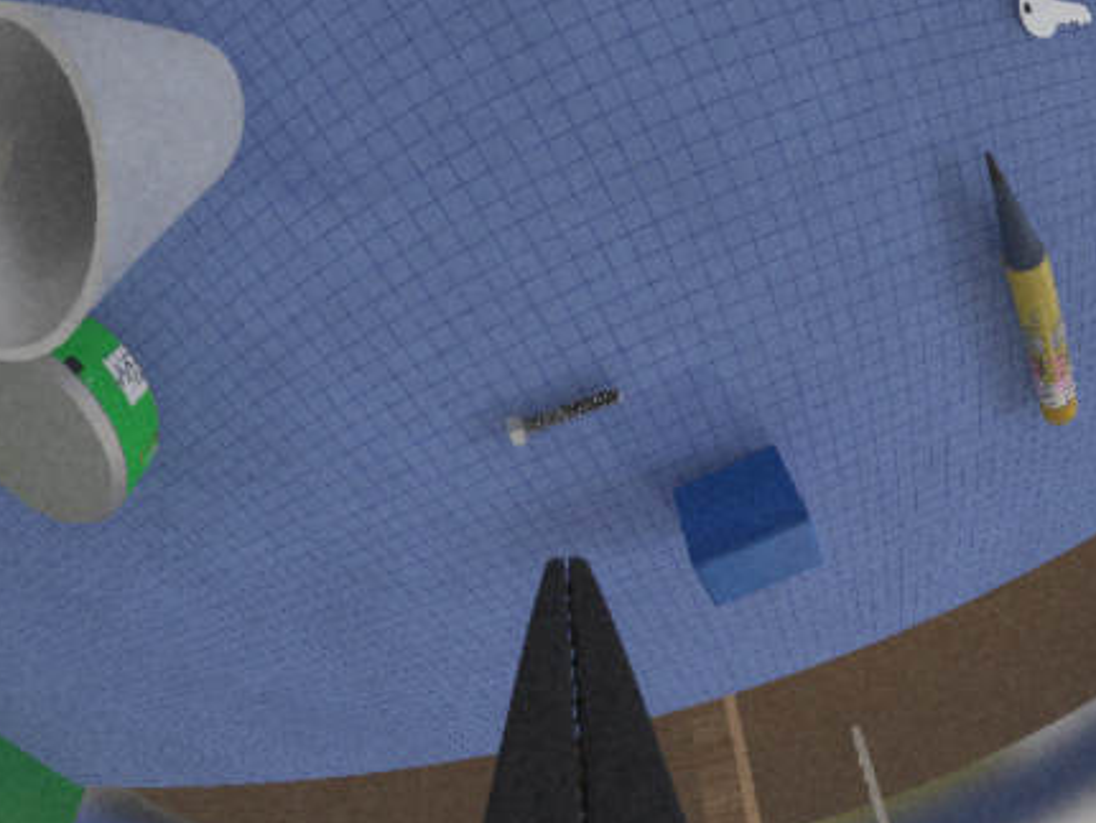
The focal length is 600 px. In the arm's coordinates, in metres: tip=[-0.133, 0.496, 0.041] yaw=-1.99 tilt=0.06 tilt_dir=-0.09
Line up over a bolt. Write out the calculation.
Bolt: at (559, 414)
Where the gripper would land: (555, 390)
Error right in the image ≈ 0.002 m
Error up in the image ≈ -0.005 m
Image right, in the arm's axes = (cos(yaw), sin(yaw)) = (cos(-1.99), sin(-1.99)) = (-0.407, -0.913)
Image up, in the arm's axes = (-sin(yaw), cos(yaw)) = (0.913, -0.407)
Move = error right × image right + error up × image up = 0.002 × (-0.407, -0.913) + (-0.005) × (0.913, -0.407) = (-0.005, 0.000) m
Target = tip + move = (-0.133, 0.496) + (-0.005, 0.000) = (-0.138, 0.496) m
Length of the move = √((-0.005)² + 0.000²) = 0.005 m
Already lined up (within 0.02 m)? 0.005 < 0.02, so yes
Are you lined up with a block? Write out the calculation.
Block: at (745, 526)
Where the gripper would land: (555, 390)
Error right in the image ≈ 0.063 m
Error up in the image ≈ -0.031 m
Image right, in the arm's axes = (cos(yaw), sin(yaw)) = (cos(-1.99), sin(-1.99)) = (-0.407, -0.913)
Image up, in the arm's axes = (-sin(yaw), cos(yaw)) = (0.913, -0.407)
Move = error right × image right + error up × image up = 0.063 × (-0.407, -0.913) + (-0.031) × (0.913, -0.407) = (-0.054, -0.045) m
Target = tip + move = (-0.133, 0.496) + (-0.054, -0.045) = (-0.187, 0.451) m
Length of the move = √((-0.054)² + (-0.045)²) = 0.070 m
Lined up (within 0.02 m)? 0.070 ≥ 0.02, so no
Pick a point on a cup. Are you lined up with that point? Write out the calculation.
Cup: at (31, 164)
Where the gripper would land: (555, 390)
Error right in the image ≈ -0.142 m
Error up in the image ≈ 0.099 m
Image right, in the arm's axes = (cos(yaw), sin(yaw)) = (cos(-1.99), sin(-1.99)) = (-0.407, -0.913)
Image up, in the arm's axes = (-sin(yaw), cos(yaw)) = (0.913, -0.407)
Move = error right × image right + error up × image up = -0.142 × (-0.407, -0.913) + 0.099 × (0.913, -0.407) = (0.148, 0.089) m
Target = tip + move = (-0.133, 0.496) + (0.148, 0.089) = (0.015, 0.585) m
Length of the move = √(0.148² + 0.089²) = 0.173 m
Lined up (within 0.02 m)? 0.173 ≥ 0.02, so no
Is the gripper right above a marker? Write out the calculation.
Marker: at (1036, 304)
Where the gripper would land: (555, 390)
Error right in the image ≈ 0.166 m
Error up in the image ≈ 0.053 m
Image right, in the arm's axes = (cos(yaw), sin(yaw)) = (cos(-1.99), sin(-1.99)) = (-0.407, -0.913)
Image up, in the arm's axes = (-sin(yaw), cos(yaw)) = (0.913, -0.407)
Move = error right × image right + error up × image up = 0.166 × (-0.407, -0.913) + 0.053 × (0.913, -0.407) = (-0.019, -0.173) m
Target = tip + move = (-0.133, 0.496) + (-0.019, -0.173) = (-0.152, 0.323) m
Length of the move = √((-0.019)² + (-0.173)²) = 0.174 m
Lined up (within 0.02 m)? 0.174 ≥ 0.02, so no
